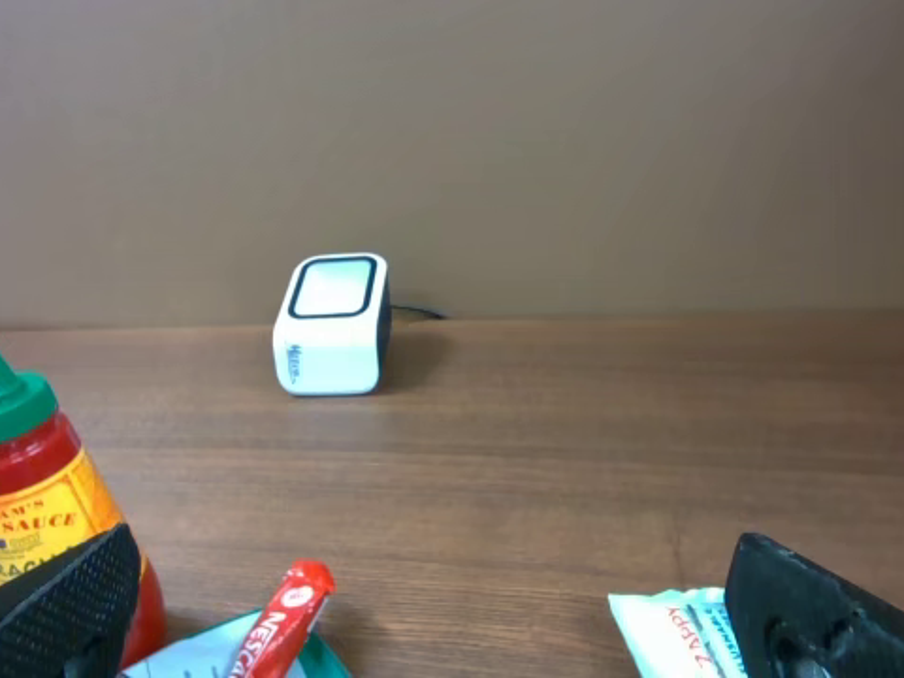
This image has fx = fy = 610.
Operator: Say whether the red wrapper is less than 0.1 m from the pincer tips.
Robot: nope
